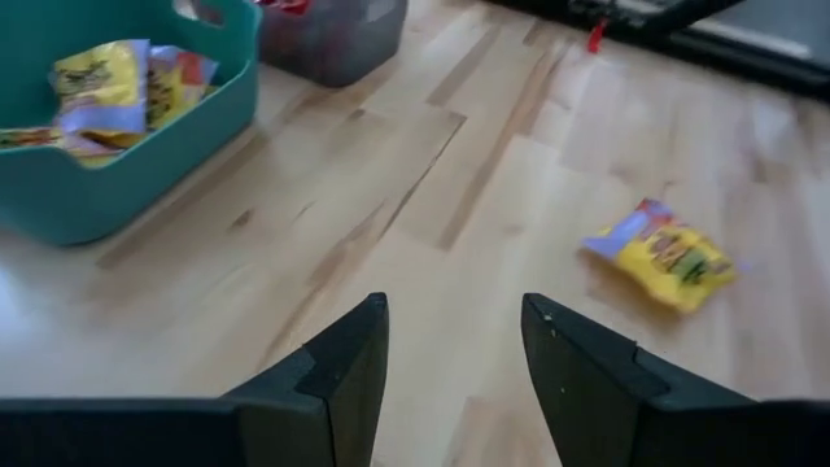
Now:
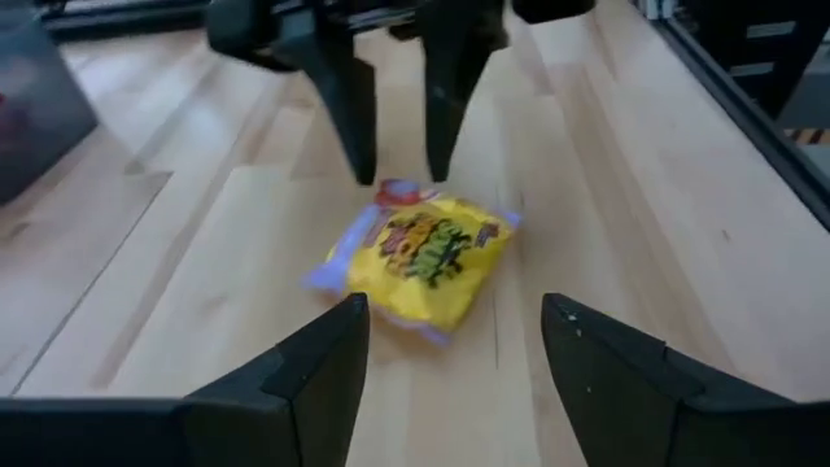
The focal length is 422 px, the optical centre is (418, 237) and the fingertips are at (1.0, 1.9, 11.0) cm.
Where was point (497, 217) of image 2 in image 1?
[730, 259]
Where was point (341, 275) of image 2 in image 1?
[617, 250]
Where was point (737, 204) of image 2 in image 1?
out of view
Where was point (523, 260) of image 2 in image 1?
[734, 294]
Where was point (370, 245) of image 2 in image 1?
[643, 240]
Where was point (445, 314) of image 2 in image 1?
[687, 304]
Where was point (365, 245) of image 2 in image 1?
[639, 238]
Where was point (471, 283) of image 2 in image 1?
[702, 295]
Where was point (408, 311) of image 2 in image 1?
[665, 293]
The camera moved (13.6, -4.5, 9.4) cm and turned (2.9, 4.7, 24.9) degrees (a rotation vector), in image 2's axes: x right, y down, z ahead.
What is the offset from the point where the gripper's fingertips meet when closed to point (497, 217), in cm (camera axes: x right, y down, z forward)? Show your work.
Same point in image 1: (730, 259)
Lens distortion: small
Without the rotation = (730, 259) rotated by (-2.9, -4.7, -24.9) degrees = (665, 159)
Parallax in x = 665 - 497 = 168 px
Pixels from centre = 665 - 418 = 247 px
Depth = (focal length · move right - pixels from centre · move ahead) / parallax = (422 · 13.6 - 247 · 9.4) / 168 = (5739.2 - 2321.8) / 168 = 3417.4 / 168 = 20.3 cm
Right of the camera = (x - centre x) · depth / focal length = (497 - 418) · 20.3 / 422 = 3.8 cm
Down from the camera = (y - centre y) · depth / focal length = (217 - 237) · 20.3 / 422 = -1.0 cm
Offset = (right, down, depth) - fingertips = (3.8, -1.0, 20.3) - (1.0, 1.9, 11.0) = (2.8, -2.9, 9.3) cm
If I closed now, would that point be between the fingertips? no
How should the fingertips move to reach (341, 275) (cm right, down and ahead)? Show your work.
Same point in image 1: (617, 250)
Lens distortion: small
Without the rotation = (617, 250) rotated by (-2.9, -4.7, -24.9) degrees = (569, 195)
Parallax in x = 569 - 341 = 228 px
Pixels from centre = 569 - 418 = 151 px
Depth = (focal length · move right - pixels from centre · move ahead) / parallax = (422 · 13.6 - 151 · 9.4) / 228 = (5739.2 - 1419.4) / 228 = 4319.8 / 228 = 18.9 cm
Right of the camera = (x - centre x) · depth / focal length = (341 - 418) · 18.9 / 422 = -3.4 cm
Down from the camera = (y - centre y) · depth / focal length = (275 - 237) · 18.9 / 422 = 1.7 cm
Offset = (right, down, depth) - fingertips = (-3.4, 1.7, 18.9) - (1.0, 1.9, 11.0) = (-4.4, -0.2, 7.9) cm
If I closed now, would that point be between the fingertips? no
